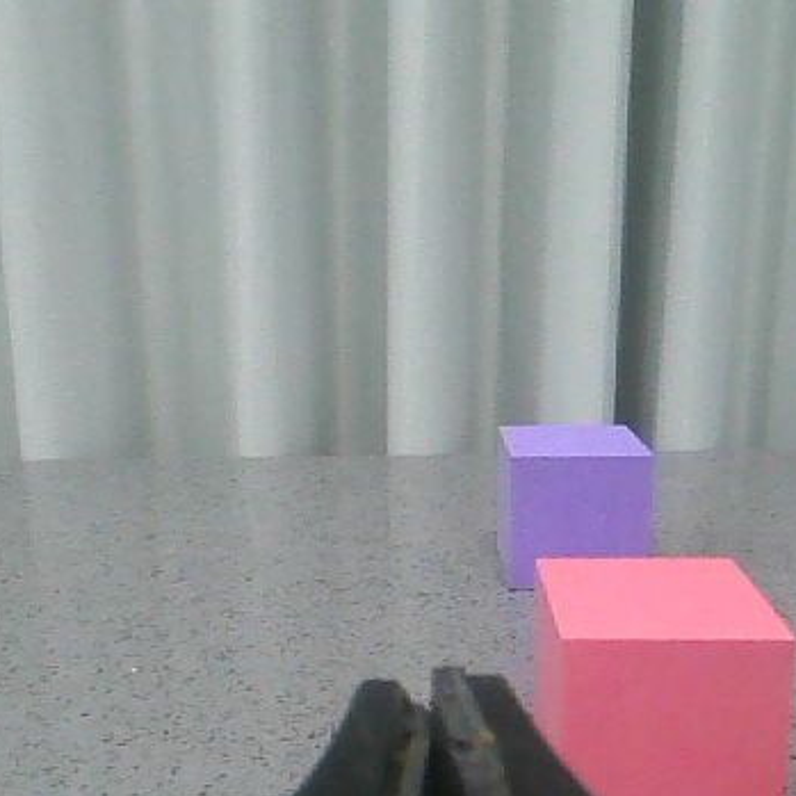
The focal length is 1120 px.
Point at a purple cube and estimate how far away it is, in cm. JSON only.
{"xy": [573, 480], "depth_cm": 47.5}
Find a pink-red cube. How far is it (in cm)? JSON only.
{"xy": [664, 660], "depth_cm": 28.7}
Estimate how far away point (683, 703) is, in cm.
29.1
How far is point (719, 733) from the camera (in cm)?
29.4
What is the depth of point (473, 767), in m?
0.097
